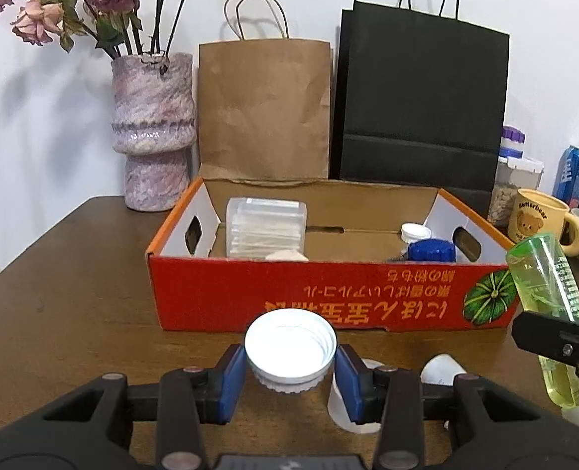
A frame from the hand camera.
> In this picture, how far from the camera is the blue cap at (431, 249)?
37.1 centimeters
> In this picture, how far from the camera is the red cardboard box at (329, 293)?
28.1 centimeters
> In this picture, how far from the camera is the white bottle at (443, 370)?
22.5 centimeters
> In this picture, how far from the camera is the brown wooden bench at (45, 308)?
30.5 centimeters
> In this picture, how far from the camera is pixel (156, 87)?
46.8 centimeters
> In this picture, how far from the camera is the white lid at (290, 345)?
15.6 centimeters
